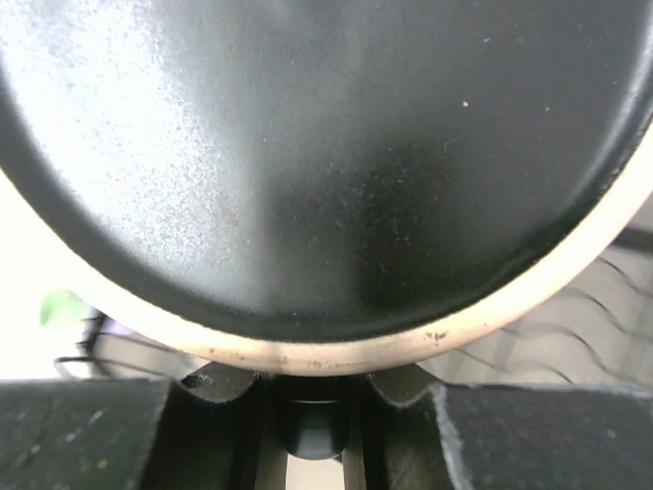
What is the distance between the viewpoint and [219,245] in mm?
85

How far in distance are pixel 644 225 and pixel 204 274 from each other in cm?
40.5

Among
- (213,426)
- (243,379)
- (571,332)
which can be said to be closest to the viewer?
(213,426)

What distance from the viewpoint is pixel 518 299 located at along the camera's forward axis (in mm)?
74

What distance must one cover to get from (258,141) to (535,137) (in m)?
0.06

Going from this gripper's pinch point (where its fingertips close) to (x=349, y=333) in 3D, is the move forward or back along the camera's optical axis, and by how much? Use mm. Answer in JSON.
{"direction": "back", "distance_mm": 70}

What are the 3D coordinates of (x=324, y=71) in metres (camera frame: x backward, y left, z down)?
(-0.082, 0.000, -0.036)

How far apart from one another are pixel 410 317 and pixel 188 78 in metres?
0.07

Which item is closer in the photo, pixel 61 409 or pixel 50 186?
pixel 61 409

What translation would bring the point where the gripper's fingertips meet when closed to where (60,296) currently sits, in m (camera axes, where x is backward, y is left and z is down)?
(-0.500, 0.432, 0.059)

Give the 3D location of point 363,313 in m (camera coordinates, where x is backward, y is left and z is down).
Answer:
(-0.080, -0.008, 0.013)

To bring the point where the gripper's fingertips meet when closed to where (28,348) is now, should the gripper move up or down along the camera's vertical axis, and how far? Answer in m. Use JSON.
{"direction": "down", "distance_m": 0.174}

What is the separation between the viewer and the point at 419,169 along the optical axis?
3.20 inches

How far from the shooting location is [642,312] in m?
0.32

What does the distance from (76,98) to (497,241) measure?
0.09 metres

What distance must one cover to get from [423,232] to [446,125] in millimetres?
22

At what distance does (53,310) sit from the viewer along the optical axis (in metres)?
0.64

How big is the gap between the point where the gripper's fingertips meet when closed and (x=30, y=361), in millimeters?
863

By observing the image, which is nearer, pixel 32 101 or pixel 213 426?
pixel 213 426

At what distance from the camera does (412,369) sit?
71mm

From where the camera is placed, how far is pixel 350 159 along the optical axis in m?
0.08

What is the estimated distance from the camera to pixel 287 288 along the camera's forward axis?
8.4 cm

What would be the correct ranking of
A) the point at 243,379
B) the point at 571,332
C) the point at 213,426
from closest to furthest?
the point at 213,426 → the point at 243,379 → the point at 571,332

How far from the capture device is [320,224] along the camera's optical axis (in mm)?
83

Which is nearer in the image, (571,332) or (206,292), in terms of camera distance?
(206,292)

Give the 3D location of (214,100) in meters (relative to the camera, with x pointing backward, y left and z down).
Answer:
(-0.084, 0.024, -0.031)
